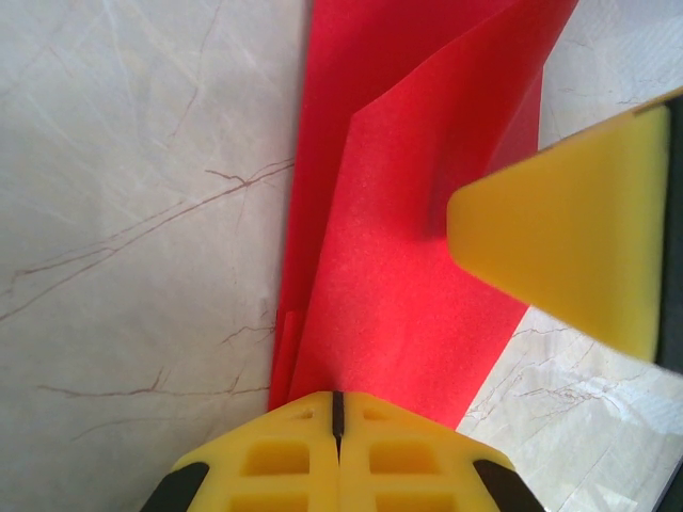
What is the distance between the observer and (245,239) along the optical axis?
79 mm

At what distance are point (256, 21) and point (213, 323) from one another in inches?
2.20

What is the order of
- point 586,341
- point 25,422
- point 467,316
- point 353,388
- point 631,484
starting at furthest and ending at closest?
1. point 631,484
2. point 586,341
3. point 467,316
4. point 353,388
5. point 25,422

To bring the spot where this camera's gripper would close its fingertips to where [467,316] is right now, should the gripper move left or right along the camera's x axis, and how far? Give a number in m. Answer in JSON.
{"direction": "right", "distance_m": 0.037}

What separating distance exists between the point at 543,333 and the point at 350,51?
125 millimetres

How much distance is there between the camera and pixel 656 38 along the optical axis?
0.657ft

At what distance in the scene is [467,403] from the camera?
0.415ft

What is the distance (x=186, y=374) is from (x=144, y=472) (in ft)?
0.06

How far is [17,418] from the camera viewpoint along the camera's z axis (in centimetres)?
6.0

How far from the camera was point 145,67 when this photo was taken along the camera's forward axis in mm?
66

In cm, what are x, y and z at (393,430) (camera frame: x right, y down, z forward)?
(1.0, 3.0, 7.1)

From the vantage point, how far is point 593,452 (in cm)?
20.1

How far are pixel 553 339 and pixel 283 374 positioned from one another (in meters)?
0.12

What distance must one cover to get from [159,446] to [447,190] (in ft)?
0.28

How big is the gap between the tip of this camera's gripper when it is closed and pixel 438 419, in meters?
0.04

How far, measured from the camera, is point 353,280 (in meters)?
0.09

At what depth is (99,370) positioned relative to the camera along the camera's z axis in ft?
0.22

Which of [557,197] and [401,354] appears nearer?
[557,197]

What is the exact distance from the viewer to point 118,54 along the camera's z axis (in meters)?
0.06

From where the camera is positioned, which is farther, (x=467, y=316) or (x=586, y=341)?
(x=586, y=341)

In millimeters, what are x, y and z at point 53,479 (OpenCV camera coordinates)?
(-43, 34, 63)

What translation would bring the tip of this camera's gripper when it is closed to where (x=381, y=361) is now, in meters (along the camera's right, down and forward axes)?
(0.010, -0.011, 0.006)

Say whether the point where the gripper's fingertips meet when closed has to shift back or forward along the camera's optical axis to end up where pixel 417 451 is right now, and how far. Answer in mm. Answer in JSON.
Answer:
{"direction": "back", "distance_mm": 23}

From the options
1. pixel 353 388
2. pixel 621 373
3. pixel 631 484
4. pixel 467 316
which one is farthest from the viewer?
pixel 631 484

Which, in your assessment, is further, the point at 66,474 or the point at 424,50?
the point at 424,50

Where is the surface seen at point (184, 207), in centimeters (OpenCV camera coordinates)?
(-2.6, -0.9, 7.2)

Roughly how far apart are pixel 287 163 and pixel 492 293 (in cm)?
7.5
